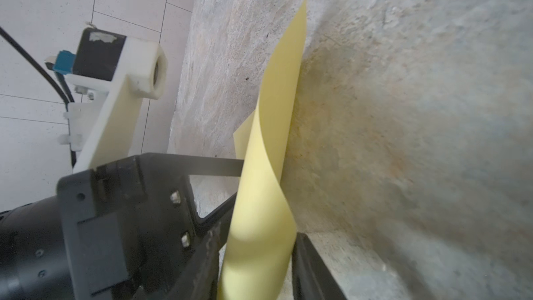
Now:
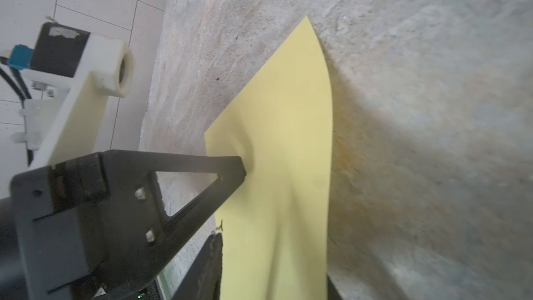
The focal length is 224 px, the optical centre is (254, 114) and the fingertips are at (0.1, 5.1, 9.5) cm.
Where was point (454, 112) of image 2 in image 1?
out of view
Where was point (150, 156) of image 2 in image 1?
[184, 159]
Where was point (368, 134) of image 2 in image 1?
[426, 140]
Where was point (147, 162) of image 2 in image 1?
[181, 166]
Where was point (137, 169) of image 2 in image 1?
[172, 173]
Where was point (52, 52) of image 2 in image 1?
[92, 57]
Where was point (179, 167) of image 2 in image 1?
[212, 171]
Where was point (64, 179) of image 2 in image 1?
[104, 183]
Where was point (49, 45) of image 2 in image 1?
[89, 50]
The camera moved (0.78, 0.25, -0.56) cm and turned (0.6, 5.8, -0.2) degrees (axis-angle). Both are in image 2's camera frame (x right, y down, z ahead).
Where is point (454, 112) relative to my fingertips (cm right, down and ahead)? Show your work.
In image 1: out of view, so can't triangulate
Depth by eye ~ 8.0 cm
Right of the camera = (x - centre x) * depth / focal length = (454 - 254) * 8.0 / 224 = 7.1 cm
Down from the camera = (y - centre y) * depth / focal length = (112 - 114) * 8.0 / 224 = -0.1 cm
From the fingertips = (right, down, depth) - fingertips = (7.1, -0.1, 8.0) - (0.1, 5.1, 9.5) = (7.0, -5.2, -1.5) cm
Between the fingers? no
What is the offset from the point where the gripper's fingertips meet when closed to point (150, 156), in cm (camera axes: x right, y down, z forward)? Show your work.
In image 1: (184, 159)
Lens distortion: small
Without the rotation = (184, 159) rotated by (-0.6, -5.8, 0.2) degrees = (158, 163)
Disparity in x = 158 - 150 = 8 px, too small to triangulate
Depth by eye ~ 13.3 cm
Right of the camera ~ -6.2 cm
Down from the camera ~ 2.3 cm
From the fingertips = (right, down, depth) - fingertips = (-6.2, 2.3, 13.3) - (0.1, 5.1, 9.5) = (-6.3, -2.8, 3.8) cm
Between the fingers? no
